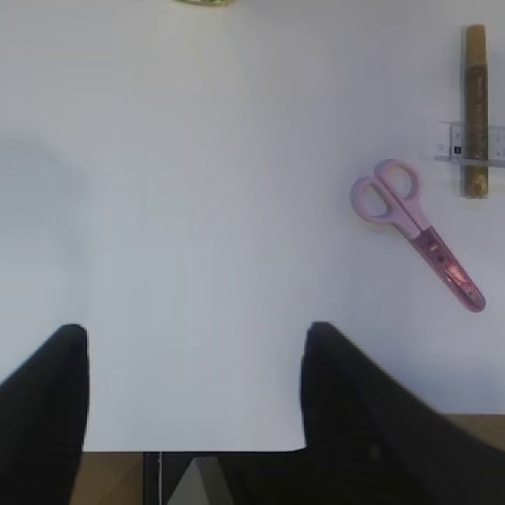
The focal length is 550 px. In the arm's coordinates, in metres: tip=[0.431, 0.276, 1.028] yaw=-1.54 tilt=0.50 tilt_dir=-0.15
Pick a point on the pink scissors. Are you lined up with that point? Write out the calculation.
Pink scissors: pixel (405, 214)
Where the gripper would land: (151, 308)
Gap right in the picture ≈ 0.180 m
Gap up in the picture ≈ 0.067 m
Picture right, in the arm's axes = (cos(yaw), sin(yaw)) = (cos(-1.54), sin(-1.54)) = (0.031, -1.000)
Picture up, in the arm's axes = (-sin(yaw), cos(yaw)) = (1.000, 0.031)
Move = gap right × picture right + gap up × picture up = 0.180 × (0.031, -1.000) + 0.067 × (1.000, 0.031) = (0.073, -0.178) m
Goal = tip + move = (0.431, 0.276) + (0.073, -0.178) = (0.504, 0.098) m
Distance to move = √(0.073² + (-0.178)²) = 0.192 m
Lined up (within 0.02 m)? 0.192 ≥ 0.02, so no
